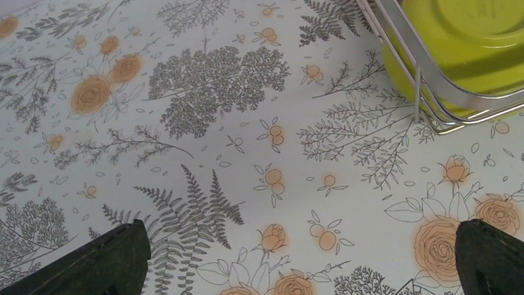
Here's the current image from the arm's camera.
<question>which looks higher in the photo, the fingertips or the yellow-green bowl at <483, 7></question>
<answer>The yellow-green bowl at <483, 7> is higher in the photo.</answer>
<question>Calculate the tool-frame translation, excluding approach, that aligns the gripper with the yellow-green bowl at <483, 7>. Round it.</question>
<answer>The gripper should go 0.11 m to the right and 0.05 m up.</answer>
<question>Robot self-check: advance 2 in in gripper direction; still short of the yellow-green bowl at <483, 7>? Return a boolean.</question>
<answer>True</answer>
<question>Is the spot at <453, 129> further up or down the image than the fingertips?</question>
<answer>In the image, the spot at <453, 129> appears further up.</answer>
